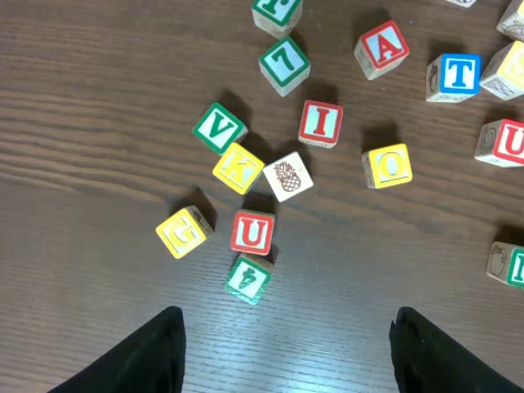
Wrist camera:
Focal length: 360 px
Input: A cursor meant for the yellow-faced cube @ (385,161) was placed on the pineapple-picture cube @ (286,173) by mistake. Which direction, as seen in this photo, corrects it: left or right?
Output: right
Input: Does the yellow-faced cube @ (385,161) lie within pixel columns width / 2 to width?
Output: yes
